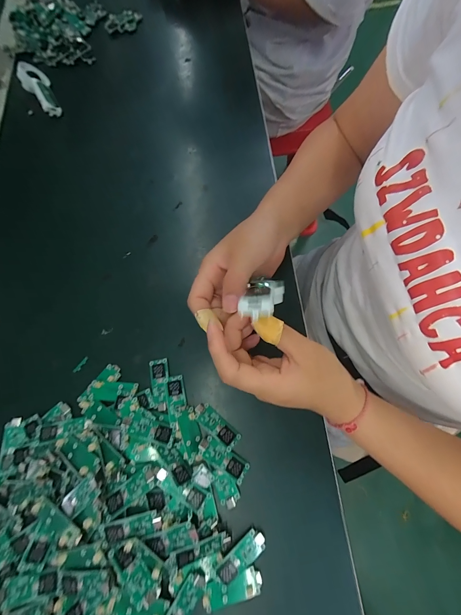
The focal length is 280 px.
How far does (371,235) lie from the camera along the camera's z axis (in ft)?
0.698

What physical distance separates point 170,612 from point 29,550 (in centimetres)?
12.9

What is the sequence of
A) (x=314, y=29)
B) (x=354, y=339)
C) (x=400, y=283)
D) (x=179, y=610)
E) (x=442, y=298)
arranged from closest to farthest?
(x=442, y=298), (x=400, y=283), (x=179, y=610), (x=354, y=339), (x=314, y=29)

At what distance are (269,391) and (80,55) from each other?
0.600 meters

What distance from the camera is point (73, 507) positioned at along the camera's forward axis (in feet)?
0.787

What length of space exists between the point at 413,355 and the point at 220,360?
0.134 meters

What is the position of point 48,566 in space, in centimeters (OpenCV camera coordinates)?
(-15.9, 22.7, 24.0)

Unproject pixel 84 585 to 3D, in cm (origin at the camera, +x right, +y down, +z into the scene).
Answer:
(-12.2, 23.1, 22.9)

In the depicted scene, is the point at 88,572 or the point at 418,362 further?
the point at 88,572

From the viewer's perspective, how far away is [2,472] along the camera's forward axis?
26.6cm

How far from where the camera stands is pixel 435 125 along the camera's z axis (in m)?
0.169

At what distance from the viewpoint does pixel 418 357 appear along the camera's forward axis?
0.612 feet

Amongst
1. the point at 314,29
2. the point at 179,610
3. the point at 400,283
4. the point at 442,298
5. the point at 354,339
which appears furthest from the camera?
the point at 314,29

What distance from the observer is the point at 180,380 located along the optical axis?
0.288 meters

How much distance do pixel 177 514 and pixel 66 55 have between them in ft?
2.178

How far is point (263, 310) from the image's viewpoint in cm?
18.3

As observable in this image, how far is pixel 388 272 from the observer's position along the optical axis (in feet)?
0.655

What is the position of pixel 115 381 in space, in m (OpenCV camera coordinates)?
(-0.122, 0.078, 0.292)

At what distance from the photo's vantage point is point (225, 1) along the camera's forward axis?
0.490m

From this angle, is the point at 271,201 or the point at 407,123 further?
the point at 271,201

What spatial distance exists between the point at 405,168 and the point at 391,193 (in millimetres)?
17

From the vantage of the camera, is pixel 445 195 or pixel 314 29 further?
pixel 314 29

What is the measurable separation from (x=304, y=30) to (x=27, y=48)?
1.625 feet
